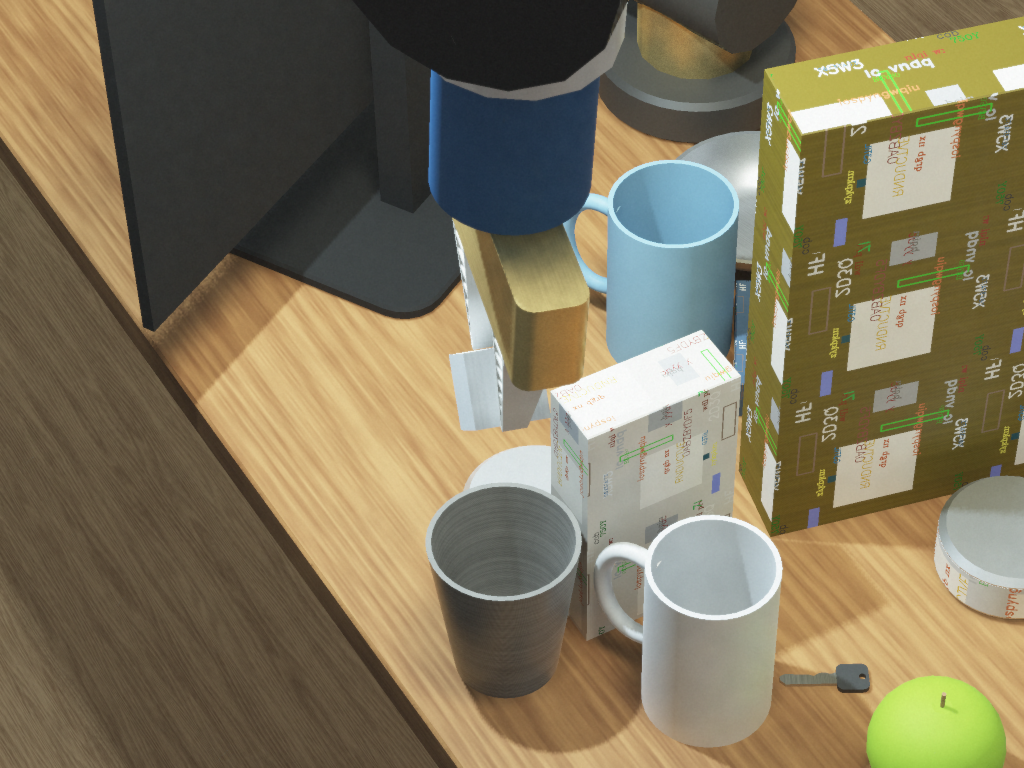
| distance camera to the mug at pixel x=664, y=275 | 165 centimetres |
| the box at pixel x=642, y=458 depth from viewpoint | 149 centimetres |
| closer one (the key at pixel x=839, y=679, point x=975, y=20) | the key at pixel x=839, y=679 |
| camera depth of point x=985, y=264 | 151 centimetres |
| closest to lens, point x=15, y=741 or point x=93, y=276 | point x=93, y=276 |
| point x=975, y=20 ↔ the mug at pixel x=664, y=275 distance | 189 centimetres |
